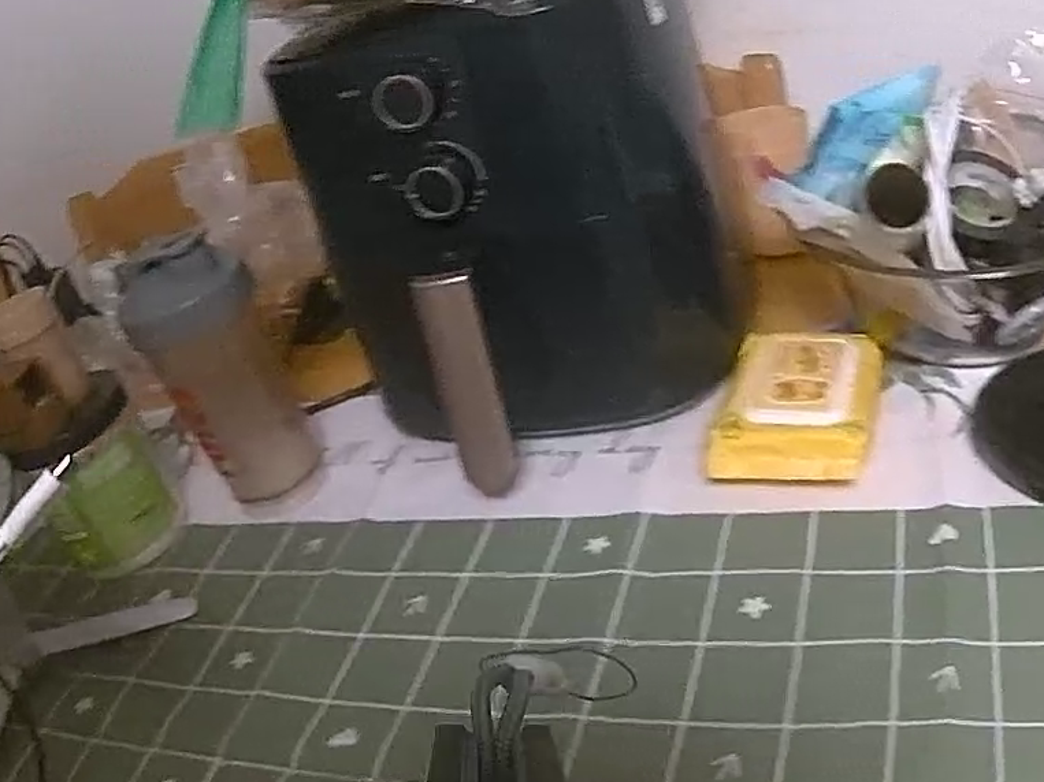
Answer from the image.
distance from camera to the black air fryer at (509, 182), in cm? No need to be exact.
Looks like 55 centimeters.

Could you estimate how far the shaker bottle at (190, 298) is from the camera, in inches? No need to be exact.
Roughly 23 inches from the viewpoint.

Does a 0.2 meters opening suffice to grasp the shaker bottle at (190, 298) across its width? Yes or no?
yes

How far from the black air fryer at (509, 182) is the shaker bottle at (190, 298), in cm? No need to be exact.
My estimate is 20 centimeters.

